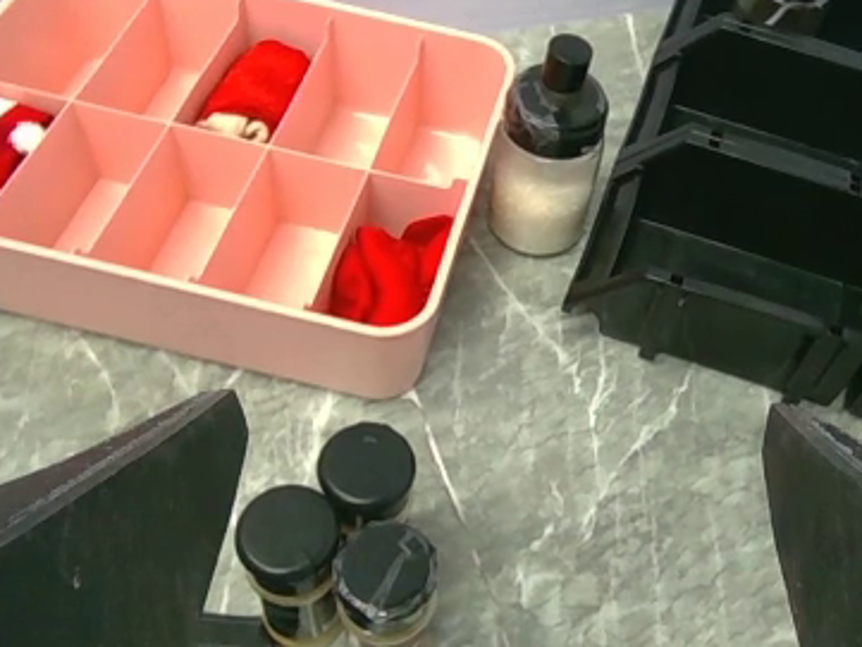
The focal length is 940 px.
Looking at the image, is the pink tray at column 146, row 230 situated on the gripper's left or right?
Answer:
left
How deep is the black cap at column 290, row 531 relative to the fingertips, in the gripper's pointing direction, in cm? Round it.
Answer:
8
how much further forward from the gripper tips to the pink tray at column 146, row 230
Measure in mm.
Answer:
290
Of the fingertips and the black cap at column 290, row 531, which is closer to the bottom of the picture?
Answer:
the black cap at column 290, row 531
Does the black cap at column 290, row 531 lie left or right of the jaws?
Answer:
left
